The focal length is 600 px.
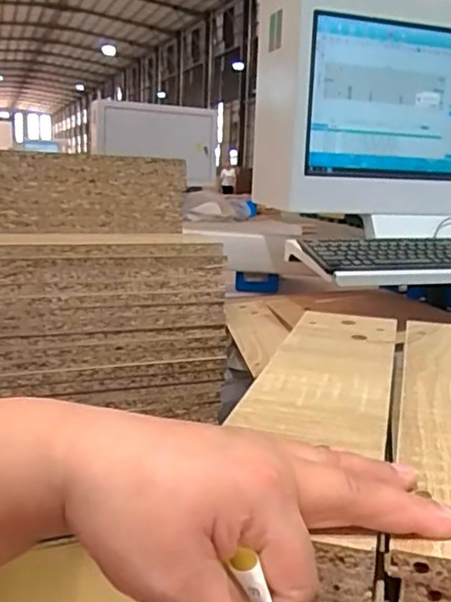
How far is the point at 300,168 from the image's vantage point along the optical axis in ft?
3.345

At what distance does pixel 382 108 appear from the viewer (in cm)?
103.5

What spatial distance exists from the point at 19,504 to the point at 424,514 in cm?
15.4

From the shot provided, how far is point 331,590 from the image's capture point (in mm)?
244

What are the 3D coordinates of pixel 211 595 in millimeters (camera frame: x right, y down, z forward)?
(-4, 101, 212)

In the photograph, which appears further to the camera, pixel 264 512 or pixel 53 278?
pixel 53 278

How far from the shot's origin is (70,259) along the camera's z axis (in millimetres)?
577

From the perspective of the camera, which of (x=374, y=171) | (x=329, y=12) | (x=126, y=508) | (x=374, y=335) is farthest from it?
(x=374, y=171)

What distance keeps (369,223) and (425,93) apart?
249mm

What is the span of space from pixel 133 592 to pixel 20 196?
1.659 ft

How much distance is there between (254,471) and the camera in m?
0.225

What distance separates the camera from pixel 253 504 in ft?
0.719

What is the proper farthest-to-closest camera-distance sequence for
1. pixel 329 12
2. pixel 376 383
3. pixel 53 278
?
pixel 329 12
pixel 53 278
pixel 376 383

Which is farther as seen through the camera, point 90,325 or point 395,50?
point 395,50

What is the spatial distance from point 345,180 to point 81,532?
932mm

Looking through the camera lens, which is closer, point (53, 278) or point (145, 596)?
point (145, 596)

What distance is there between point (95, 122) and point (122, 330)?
7.353 ft

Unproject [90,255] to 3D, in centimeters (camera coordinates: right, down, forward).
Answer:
(-12.8, -4.4, 58.2)

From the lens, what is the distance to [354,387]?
1.318 feet

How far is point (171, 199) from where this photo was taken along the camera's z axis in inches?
27.21

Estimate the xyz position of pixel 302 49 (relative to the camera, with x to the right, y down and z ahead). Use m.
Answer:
(0.123, -0.401, 0.937)

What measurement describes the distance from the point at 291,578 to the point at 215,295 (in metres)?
0.425

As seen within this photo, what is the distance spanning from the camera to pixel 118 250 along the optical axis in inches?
23.19
